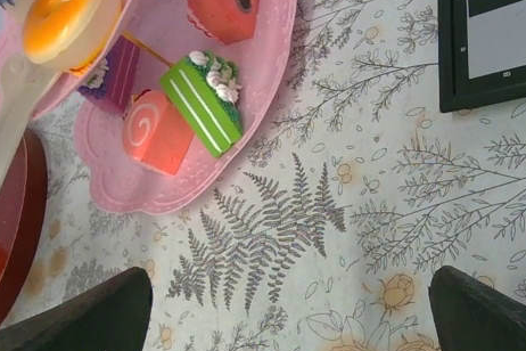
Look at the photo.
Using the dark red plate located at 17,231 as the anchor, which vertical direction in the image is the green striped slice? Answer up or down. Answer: Up
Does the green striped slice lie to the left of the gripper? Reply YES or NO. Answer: YES
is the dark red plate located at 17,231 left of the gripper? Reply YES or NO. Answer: YES
